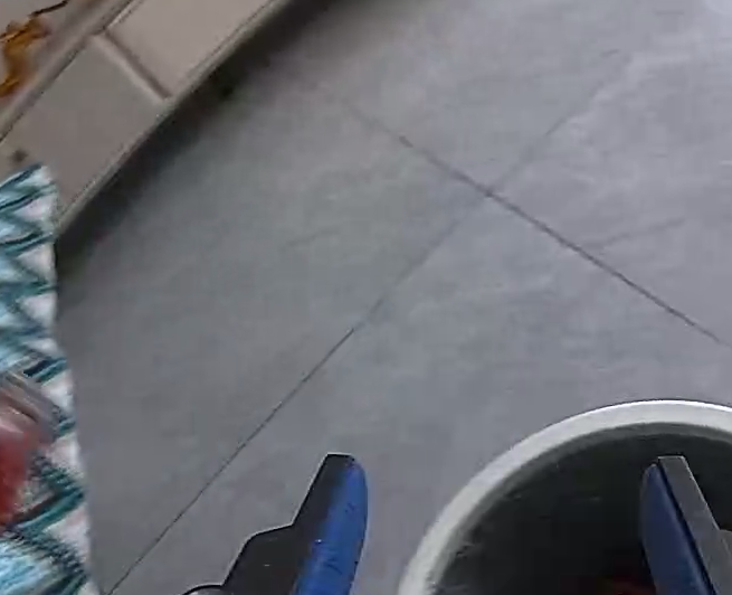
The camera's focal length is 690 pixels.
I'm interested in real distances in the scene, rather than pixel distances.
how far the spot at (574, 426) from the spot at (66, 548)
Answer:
It's about 25.8 cm.
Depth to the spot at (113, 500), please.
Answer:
Close to 98.0 cm.
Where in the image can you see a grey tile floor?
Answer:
(657, 120)
